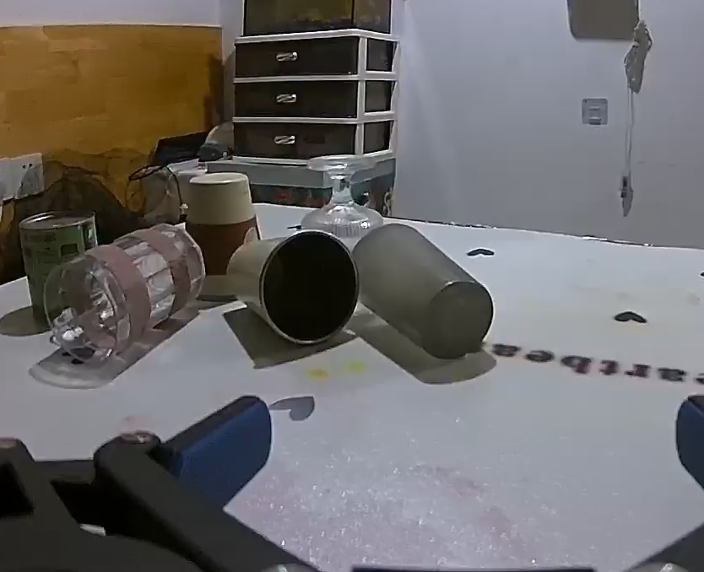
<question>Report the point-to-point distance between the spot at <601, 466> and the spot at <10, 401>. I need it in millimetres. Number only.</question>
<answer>370</answer>
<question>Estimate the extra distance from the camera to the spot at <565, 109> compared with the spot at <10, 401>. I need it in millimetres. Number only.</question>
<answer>850</answer>
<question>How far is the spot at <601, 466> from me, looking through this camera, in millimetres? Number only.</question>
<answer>295</answer>
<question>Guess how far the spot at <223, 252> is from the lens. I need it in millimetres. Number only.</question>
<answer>543</answer>
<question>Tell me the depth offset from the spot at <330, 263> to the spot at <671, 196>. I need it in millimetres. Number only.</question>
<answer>694</answer>
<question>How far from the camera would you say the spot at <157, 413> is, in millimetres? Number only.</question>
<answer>371</answer>
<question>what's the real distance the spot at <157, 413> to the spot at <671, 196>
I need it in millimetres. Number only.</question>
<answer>1136</answer>
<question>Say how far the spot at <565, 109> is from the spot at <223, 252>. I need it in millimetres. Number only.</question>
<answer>947</answer>
